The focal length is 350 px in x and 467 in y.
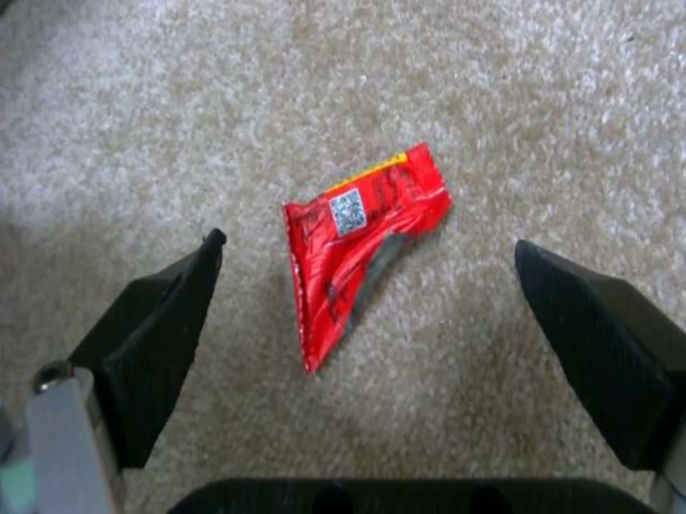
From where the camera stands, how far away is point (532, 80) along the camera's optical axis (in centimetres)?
15.9

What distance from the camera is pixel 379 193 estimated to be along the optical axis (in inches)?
5.58

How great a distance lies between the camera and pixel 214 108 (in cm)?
18.5

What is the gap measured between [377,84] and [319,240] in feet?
0.245

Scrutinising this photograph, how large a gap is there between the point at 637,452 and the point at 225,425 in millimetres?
124

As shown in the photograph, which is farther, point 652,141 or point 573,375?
point 652,141

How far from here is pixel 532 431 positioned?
0.382 feet

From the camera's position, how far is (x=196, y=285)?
0.345ft

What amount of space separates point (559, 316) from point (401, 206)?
0.206 ft

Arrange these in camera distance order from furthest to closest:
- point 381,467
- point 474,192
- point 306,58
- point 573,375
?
1. point 306,58
2. point 474,192
3. point 381,467
4. point 573,375

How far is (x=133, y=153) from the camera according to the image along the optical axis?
18.4 centimetres

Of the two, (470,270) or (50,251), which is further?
(50,251)

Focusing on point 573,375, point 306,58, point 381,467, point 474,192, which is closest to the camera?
point 573,375

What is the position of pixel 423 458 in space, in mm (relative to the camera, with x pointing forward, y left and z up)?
(119, -27, -52)

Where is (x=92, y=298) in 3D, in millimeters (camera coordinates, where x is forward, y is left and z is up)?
(159, 116, -14)

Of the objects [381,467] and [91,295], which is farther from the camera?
[91,295]

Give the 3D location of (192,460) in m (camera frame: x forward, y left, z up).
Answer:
(0.130, 0.057, -0.058)

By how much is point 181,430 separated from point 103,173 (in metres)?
0.117

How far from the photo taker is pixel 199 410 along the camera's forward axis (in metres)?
0.136

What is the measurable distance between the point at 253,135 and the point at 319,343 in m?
0.093

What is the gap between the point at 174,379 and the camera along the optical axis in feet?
0.309

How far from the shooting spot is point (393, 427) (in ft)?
0.405

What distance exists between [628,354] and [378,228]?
0.082 m
